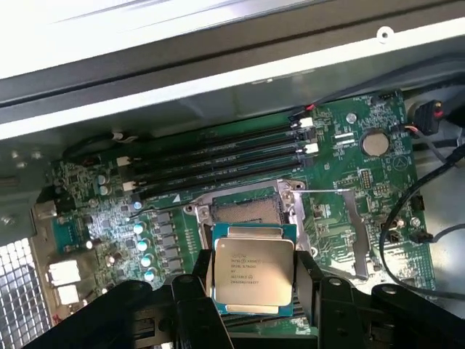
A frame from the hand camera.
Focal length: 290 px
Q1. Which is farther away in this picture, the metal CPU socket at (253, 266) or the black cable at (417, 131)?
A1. black cable

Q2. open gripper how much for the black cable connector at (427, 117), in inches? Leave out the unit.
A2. 0.9

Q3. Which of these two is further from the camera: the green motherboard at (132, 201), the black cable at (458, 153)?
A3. green motherboard

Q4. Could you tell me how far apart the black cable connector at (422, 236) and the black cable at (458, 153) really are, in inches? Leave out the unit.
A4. 2.8

